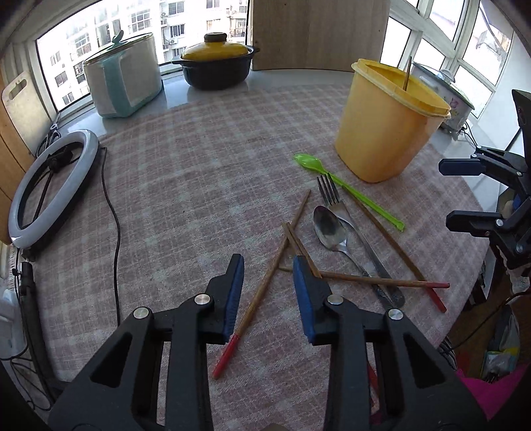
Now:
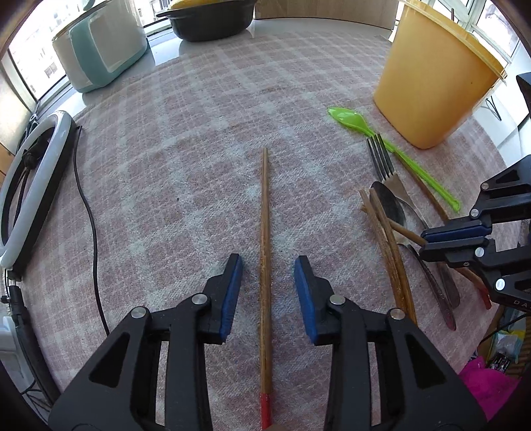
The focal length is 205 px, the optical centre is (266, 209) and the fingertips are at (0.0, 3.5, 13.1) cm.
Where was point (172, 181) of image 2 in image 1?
[180, 200]
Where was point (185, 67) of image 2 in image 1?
[192, 114]
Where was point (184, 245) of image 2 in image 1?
[185, 240]
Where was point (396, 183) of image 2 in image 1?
[341, 208]
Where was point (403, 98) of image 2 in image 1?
[353, 145]
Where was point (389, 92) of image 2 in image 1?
[344, 140]
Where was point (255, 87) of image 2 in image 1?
[243, 137]
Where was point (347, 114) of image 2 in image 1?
[309, 159]
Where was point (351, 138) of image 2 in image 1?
[309, 176]
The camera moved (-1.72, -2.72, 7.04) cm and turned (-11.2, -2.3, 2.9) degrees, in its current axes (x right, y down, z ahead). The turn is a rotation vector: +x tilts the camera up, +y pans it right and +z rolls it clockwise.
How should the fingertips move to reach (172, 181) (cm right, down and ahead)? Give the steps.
Match in image 1: (180, 200)
Lens distortion: small
Without the rotation = (180, 200) rotated by (11.2, 2.3, -2.9) degrees = (186, 164)
Disparity in y = 164 - 181 = -17 px
Pixels from centre = 164 - 209 = -45 px
Depth = (focal length × move down - pixels from centre × move ahead) / disparity = (205 × (-2.72) - (-45) × 7.04) / (-17) = (-557.6 - (-316.8)) / (-17) = -240.8 / (-17) = 14.2 cm
Right of the camera ≈ -7.1 cm
Down from the camera ≈ -2.1 cm
From the fingertips = (right, down, depth) - fingertips = (-7.1, -2.1, 14.2) - (0.0, 3.5, 13.1) = (-7.1, -5.6, 1.1) cm
Between the fingers? no
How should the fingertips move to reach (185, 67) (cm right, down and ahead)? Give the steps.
Match in image 1: (192, 114)
Lens distortion: too large to triangulate
Estimated depth ≈ 21.1 cm
Right of the camera ≈ -11.0 cm
Down from the camera ≈ -19.1 cm
From the fingertips = (right, down, depth) - fingertips = (-11.0, -19.1, 21.1) - (0.0, 3.5, 13.1) = (-11.0, -22.6, 8.0) cm
Between the fingers? no
